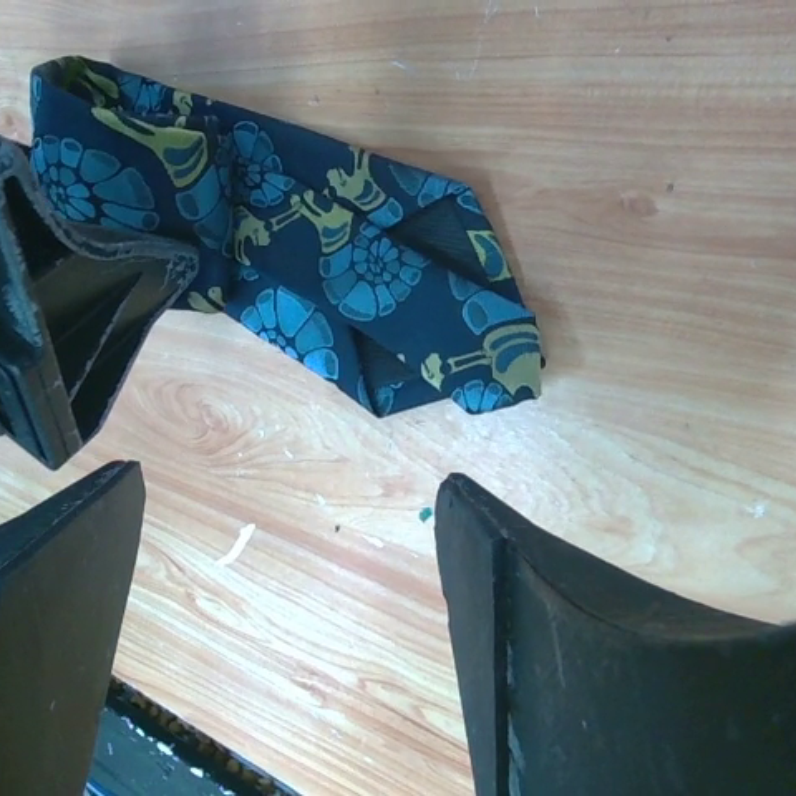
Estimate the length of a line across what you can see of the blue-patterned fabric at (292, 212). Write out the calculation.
True size: about 7.2 cm
Edge pixels: (252, 332), (319, 135)
Size in the image = sqrt((319 - 252)^2 + (332 - 135)^2) = 208 px
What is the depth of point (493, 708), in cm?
10.0
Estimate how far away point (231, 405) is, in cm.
28.5
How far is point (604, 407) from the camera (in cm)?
20.1
